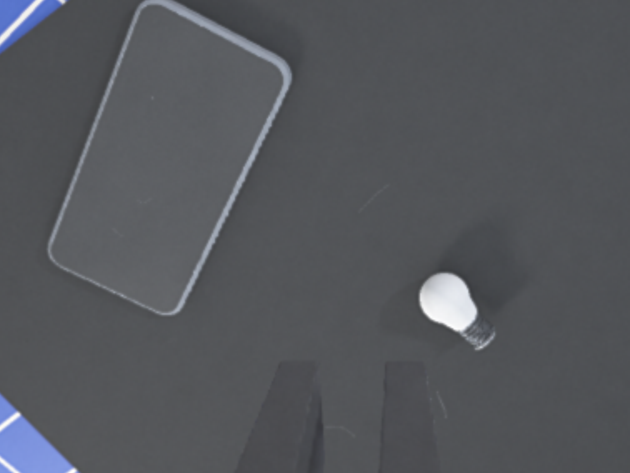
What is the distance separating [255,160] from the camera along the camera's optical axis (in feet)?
1.116

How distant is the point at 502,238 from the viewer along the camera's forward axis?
0.337 meters

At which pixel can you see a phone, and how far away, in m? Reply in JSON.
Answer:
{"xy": [167, 155], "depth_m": 0.337}

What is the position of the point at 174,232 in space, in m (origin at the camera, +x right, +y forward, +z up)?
(-0.065, 0.354, 0.002)

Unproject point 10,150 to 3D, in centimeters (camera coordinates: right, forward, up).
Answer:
(-14.0, 35.8, 4.0)

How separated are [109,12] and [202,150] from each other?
7.0cm

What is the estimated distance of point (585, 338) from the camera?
353mm

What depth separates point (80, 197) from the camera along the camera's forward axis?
0.354m

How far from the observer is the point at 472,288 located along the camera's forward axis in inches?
13.83

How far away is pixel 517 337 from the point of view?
1.178 ft

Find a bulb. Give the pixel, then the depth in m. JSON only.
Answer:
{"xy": [455, 308], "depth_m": 0.333}

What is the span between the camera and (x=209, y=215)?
1.139 feet

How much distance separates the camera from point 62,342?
0.405 m
